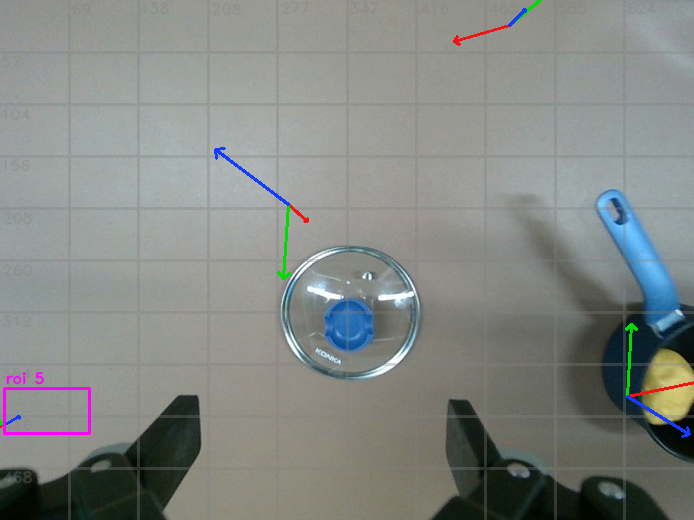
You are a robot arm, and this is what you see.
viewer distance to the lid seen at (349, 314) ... 475 mm
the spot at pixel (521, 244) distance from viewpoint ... 518 mm
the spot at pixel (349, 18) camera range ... 488 mm
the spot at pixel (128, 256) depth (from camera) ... 530 mm
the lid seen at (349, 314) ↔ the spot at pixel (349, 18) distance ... 344 mm
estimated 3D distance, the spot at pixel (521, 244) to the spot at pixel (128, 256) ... 493 mm
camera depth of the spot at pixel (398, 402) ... 549 mm
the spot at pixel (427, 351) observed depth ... 539 mm
